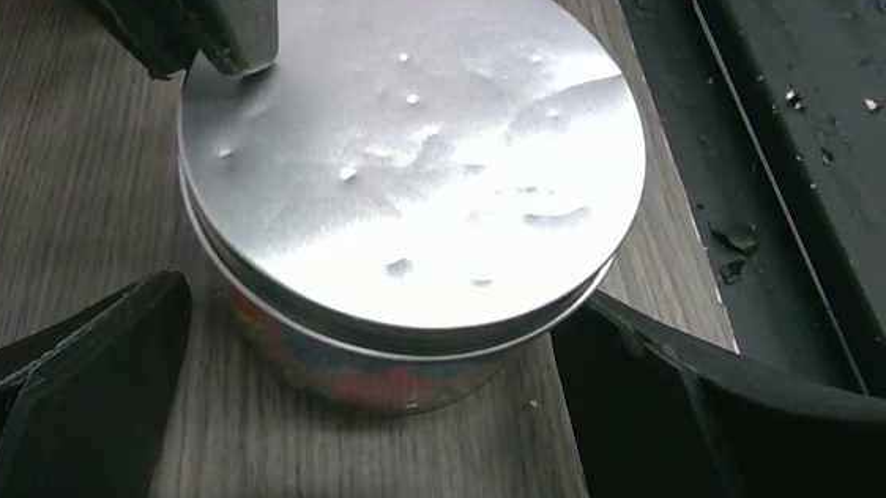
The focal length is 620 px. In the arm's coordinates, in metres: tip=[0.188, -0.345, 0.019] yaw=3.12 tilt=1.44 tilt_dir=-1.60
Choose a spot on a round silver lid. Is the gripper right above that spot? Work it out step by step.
Round silver lid: pixel (413, 147)
Spot straight below the gripper: (369, 288)
Gap right in the picture: about 0.005 m
Gap up in the picture: about 0.000 m
Picture right, in the arm's axes = (cos(yaw), sin(yaw)) = (cos(3.12), sin(3.12)) = (-1.000, 0.022)
Picture up, in the arm's axes = (-sin(yaw), cos(yaw)) = (-0.022, -1.000)
Move = gap right * picture right + gap up * picture up = 0.005 * (-1.000, 0.022) + 0.000 * (-0.022, -1.000) = (-0.005, 0.000) m
Target = tip + move = (0.188, -0.345) + (-0.005, 0.000) = (0.183, -0.345) m
Distance to move = sqrt((-0.005)^2 + 0.000^2) = 0.005 m
Lined up (within 0.02 m)? 0.005 < 0.02, so yes
